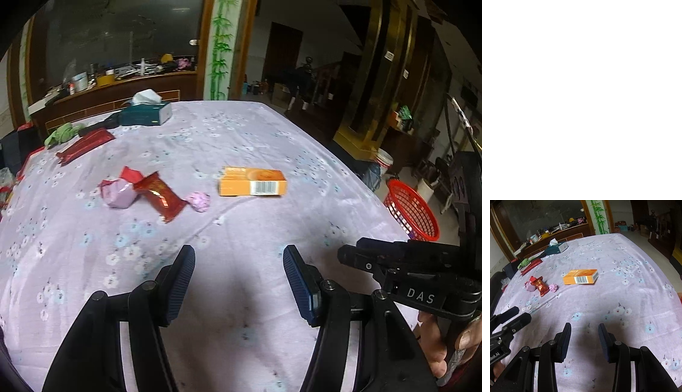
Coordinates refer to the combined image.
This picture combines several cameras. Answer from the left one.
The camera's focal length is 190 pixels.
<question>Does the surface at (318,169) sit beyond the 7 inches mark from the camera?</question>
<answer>Yep.</answer>
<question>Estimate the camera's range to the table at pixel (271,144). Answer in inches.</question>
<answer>About 17.5 inches.</answer>
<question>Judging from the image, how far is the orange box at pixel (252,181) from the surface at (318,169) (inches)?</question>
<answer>About 7.7 inches.</answer>
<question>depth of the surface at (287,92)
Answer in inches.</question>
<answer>About 122.3 inches.</answer>
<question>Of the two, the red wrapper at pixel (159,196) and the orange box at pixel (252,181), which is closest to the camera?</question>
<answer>The red wrapper.</answer>
